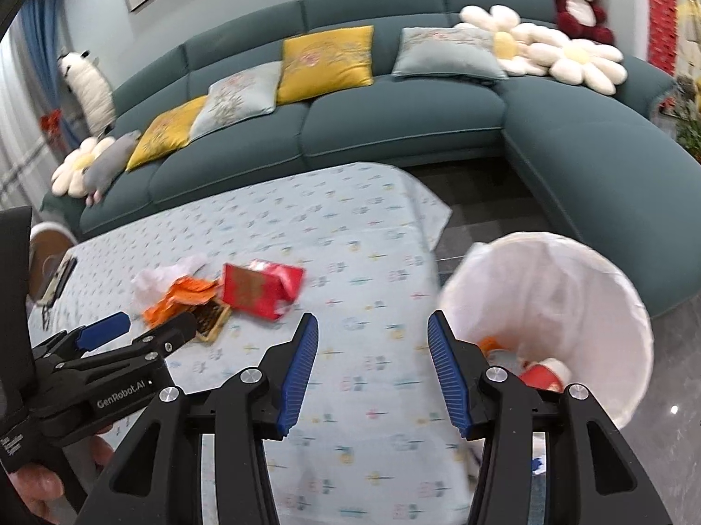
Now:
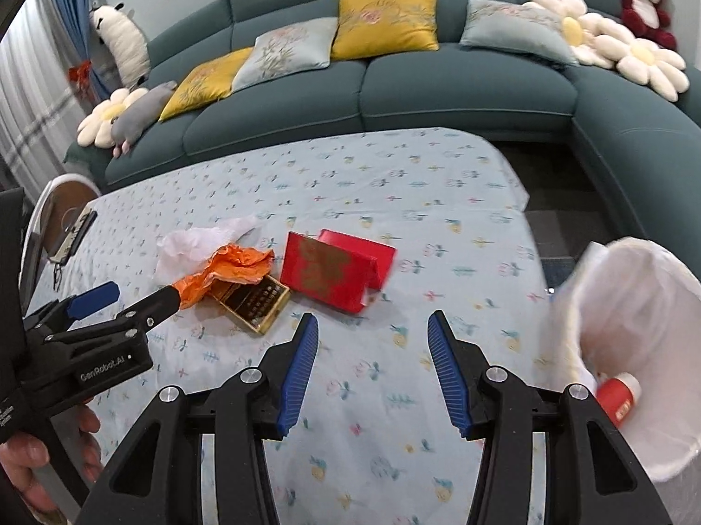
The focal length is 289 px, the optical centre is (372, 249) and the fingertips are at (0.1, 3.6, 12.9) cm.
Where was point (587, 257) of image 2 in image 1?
[466, 256]
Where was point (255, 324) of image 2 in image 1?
[205, 336]
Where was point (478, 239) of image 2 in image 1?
[374, 254]
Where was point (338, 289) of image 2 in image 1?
[264, 304]
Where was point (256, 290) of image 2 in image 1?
[206, 310]
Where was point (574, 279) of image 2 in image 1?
[452, 276]
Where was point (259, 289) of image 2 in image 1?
[208, 309]
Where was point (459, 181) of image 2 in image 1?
[364, 208]
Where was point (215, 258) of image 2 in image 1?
[174, 287]
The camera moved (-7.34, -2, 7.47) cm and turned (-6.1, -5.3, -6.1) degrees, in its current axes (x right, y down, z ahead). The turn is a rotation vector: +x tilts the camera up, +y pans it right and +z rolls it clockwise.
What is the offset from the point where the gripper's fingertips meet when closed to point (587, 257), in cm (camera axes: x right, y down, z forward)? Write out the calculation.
Match in image 1: (466, 256)
Lens distortion: too large to triangulate
Estimated depth ≈ 22.0 cm
Right of the camera ≈ 20.5 cm
Down from the camera ≈ 0.8 cm
Offset = (right, down, depth) - fingertips = (20.5, 0.8, 22.0) - (0.1, 3.6, 12.9) = (20.4, -2.8, 9.1) cm
If I closed now, would that point be between the fingertips? no
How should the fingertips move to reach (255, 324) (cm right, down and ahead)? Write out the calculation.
Match in image 1: (205, 336)
Lens distortion: too large to triangulate
Estimated depth ≈ 25.3 cm
Right of the camera ≈ -11.2 cm
Down from the camera ≈ 7.2 cm
Offset = (right, down, depth) - fingertips = (-11.2, 7.2, 25.3) - (0.1, 3.6, 12.9) = (-11.3, 3.6, 12.4) cm
If I closed now, would that point be between the fingertips? no
